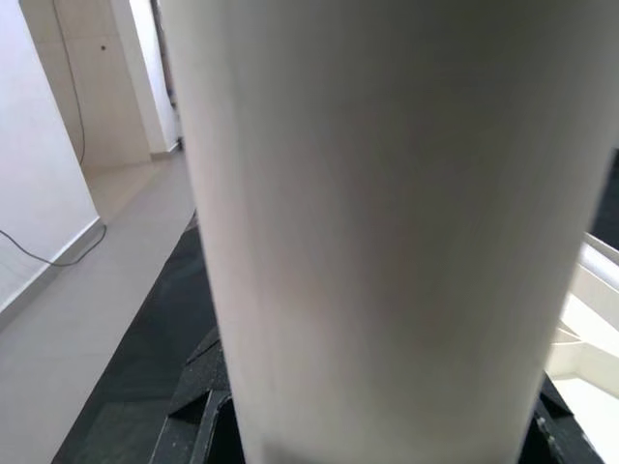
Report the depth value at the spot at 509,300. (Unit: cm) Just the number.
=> 4.9
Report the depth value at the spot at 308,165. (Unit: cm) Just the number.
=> 4.4
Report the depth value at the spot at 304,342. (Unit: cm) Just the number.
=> 5.3
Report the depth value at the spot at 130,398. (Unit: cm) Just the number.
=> 31.5
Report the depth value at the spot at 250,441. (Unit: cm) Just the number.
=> 6.4
